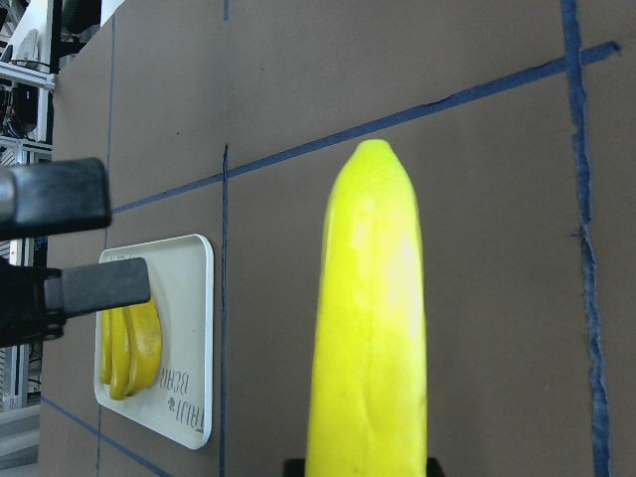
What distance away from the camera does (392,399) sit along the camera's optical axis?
0.12m

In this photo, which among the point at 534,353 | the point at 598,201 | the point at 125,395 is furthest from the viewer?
the point at 125,395

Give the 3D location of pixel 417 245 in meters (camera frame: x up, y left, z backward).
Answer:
(-0.003, -0.029, -0.134)

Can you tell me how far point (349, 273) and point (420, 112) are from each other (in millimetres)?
278

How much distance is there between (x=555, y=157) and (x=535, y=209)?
0.04m

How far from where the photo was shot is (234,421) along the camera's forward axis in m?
0.53

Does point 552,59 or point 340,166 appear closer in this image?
point 552,59

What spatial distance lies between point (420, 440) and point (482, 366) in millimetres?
227

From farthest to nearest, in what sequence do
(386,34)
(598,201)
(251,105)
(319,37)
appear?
(251,105) > (319,37) > (386,34) > (598,201)

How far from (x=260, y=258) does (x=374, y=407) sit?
0.41 metres

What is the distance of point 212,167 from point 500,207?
391mm

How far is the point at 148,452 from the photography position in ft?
2.21

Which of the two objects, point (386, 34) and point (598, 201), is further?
point (386, 34)

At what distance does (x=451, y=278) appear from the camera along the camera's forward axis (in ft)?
1.12

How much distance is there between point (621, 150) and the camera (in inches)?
10.58

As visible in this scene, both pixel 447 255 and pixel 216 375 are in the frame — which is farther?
pixel 216 375

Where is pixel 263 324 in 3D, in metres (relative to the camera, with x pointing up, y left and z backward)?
(-0.095, 0.060, -0.501)

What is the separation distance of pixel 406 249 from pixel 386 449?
0.05 meters

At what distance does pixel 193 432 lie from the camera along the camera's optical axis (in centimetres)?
58.6

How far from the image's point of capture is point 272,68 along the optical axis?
1.697 ft

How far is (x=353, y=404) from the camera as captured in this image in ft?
0.38

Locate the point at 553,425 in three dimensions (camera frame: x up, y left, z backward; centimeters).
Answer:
(-11.8, -14.6, -28.6)

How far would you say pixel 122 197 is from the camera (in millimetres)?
813
